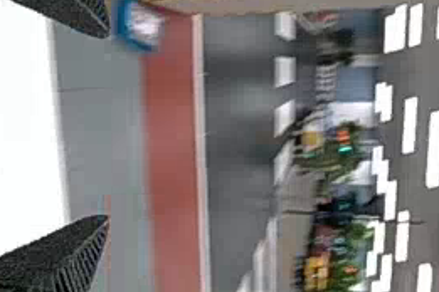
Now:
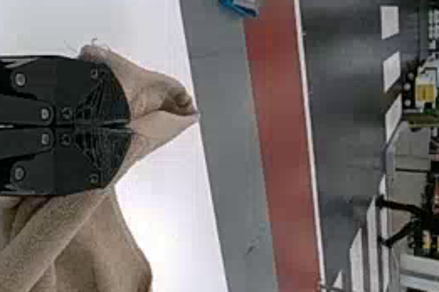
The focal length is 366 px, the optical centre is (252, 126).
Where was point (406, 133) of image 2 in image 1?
[295, 176]
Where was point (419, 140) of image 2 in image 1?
[306, 183]
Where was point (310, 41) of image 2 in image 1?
[210, 82]
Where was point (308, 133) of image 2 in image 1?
[200, 174]
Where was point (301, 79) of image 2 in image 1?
[197, 120]
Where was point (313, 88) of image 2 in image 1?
[208, 129]
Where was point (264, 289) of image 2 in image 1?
out of view
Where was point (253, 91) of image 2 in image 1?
[144, 128]
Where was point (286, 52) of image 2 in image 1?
[183, 92]
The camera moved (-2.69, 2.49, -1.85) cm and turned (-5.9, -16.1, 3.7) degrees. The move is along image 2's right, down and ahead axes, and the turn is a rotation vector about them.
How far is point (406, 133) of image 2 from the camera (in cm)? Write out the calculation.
In image 1: (295, 176)
Lens distortion: small
Without the rotation = (295, 176) rotated by (5.9, 16.1, -3.7) degrees = (407, 134)
Shift in x = 407 - 406 = 1 px, too small to triangulate
Estimated depth: about 814.8 cm
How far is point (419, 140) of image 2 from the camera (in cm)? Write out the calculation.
In image 1: (306, 183)
Lens distortion: small
Without the rotation = (306, 183) rotated by (5.9, 16.1, -3.7) degrees = (420, 141)
Shift in x = 420 - 419 = 1 px, too small to triangulate
Estimated depth: about 931.3 cm
